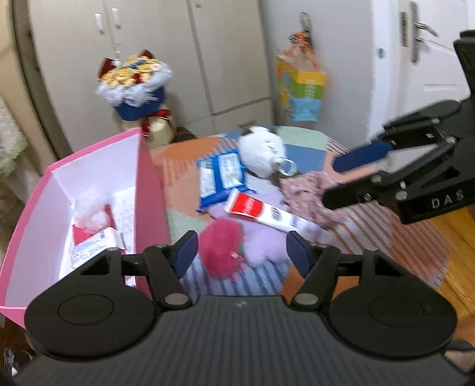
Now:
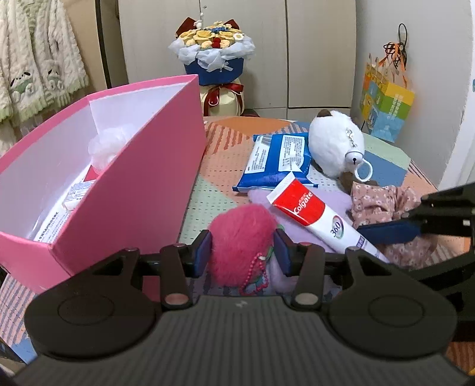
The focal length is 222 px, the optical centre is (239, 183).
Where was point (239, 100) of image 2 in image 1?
[169, 123]
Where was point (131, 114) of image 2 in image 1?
[92, 173]
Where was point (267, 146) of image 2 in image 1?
[211, 170]
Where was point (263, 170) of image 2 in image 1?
[214, 191]
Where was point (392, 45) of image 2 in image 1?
[295, 35]
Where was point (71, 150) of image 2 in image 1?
[54, 219]
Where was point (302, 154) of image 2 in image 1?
[238, 168]
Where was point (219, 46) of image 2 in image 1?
[140, 81]
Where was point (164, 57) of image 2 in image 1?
[91, 100]
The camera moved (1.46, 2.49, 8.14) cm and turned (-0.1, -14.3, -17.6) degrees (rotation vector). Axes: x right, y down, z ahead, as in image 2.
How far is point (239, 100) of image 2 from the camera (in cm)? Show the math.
Same point in image 1: (169, 123)
Lens distortion: small
Without the rotation = (169, 123) rotated by (0.1, 14.3, 17.6) degrees = (246, 115)
Disparity in y = 115 - 100 = 15 px
Pixels from centre = 115 - 183 = -68 px
Depth = (focal length × move down - pixels from centre × move ahead) / disparity = (222 × 2.49 - (-68) × 8.14) / 15 = (552.78 - (-553.52)) / 15 = 1106.3 / 15 = 73.8 cm
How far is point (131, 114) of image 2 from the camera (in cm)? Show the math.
Same point in image 1: (92, 173)
Lens distortion: too large to triangulate
Estimated depth ≈ 31.4 cm
